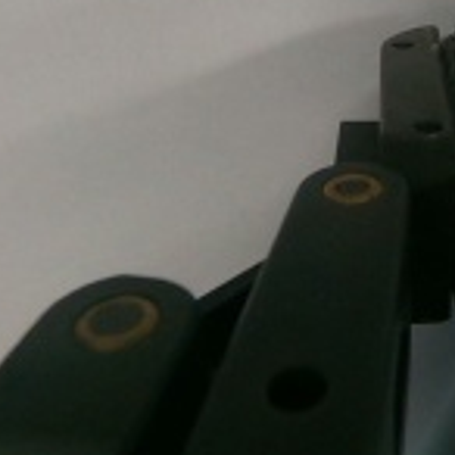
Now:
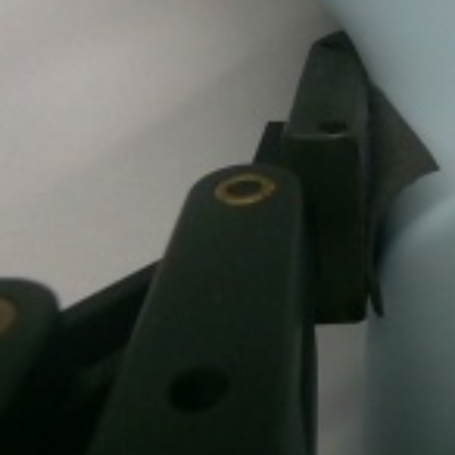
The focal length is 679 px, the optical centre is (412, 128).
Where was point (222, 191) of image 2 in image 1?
on the gripper
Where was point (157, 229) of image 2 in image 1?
hidden
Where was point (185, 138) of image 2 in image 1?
out of view
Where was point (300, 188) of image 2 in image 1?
on the gripper
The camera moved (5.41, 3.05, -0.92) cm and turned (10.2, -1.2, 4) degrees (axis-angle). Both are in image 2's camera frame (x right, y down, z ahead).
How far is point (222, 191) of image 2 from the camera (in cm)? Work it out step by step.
Match in image 1: it moves with the camera, so can't triangulate
Depth by eye ~ 7.4 cm
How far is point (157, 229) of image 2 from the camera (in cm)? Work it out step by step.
Match in image 1: hidden, so can't triangulate
Depth by eye ~ 11.6 cm
